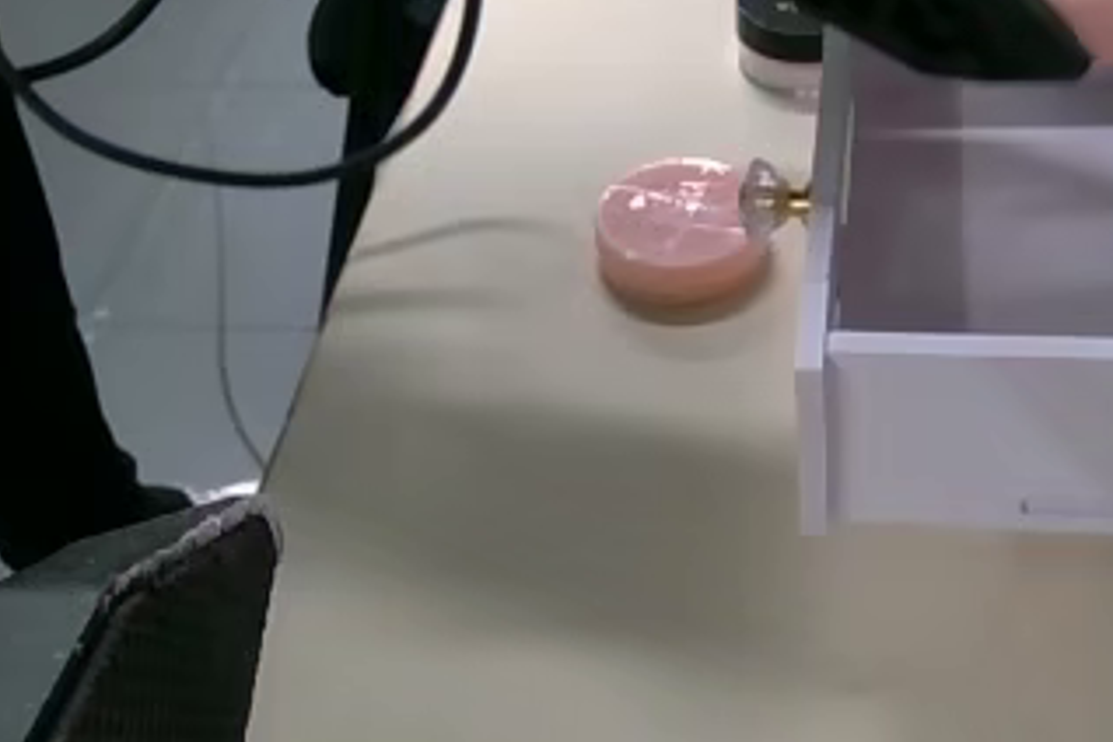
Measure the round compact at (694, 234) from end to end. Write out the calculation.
Real size: about 4.8 cm
Endpoints: (596, 234), (757, 234)
Size in the image = 757 - 596 = 161 px
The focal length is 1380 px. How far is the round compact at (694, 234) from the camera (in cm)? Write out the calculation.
Distance from the camera = focal length * real size / size in the image = 1380 * 4.8 / 161 = 41.1 cm
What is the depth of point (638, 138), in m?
0.46
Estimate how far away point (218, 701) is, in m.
0.09
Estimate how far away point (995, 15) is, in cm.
25.2
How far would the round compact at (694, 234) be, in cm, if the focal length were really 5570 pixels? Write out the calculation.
Distance from the camera = focal length * real size / size in the image = 5570 * 4.8 / 161 = 166.1 cm
